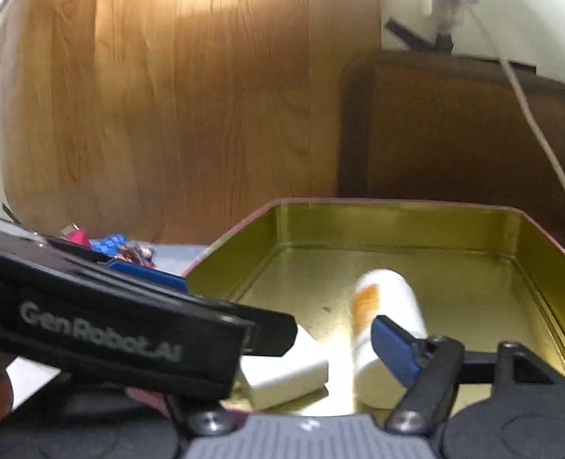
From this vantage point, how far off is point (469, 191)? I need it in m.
0.37m
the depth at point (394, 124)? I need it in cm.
36cm
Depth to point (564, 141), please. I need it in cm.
31cm
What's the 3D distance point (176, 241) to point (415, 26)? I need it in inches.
18in
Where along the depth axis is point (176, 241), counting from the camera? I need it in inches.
19in
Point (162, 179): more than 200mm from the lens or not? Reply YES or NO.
YES
